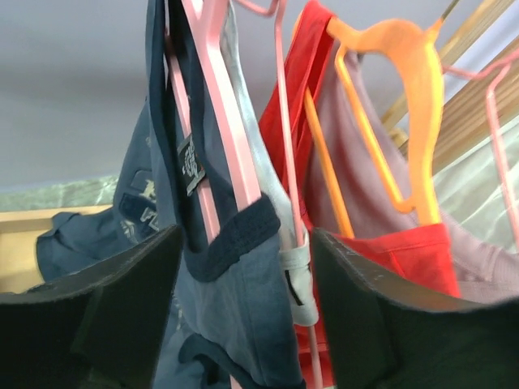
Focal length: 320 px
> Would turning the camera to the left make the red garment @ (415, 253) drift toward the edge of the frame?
yes
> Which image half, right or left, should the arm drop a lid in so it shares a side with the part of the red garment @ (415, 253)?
right
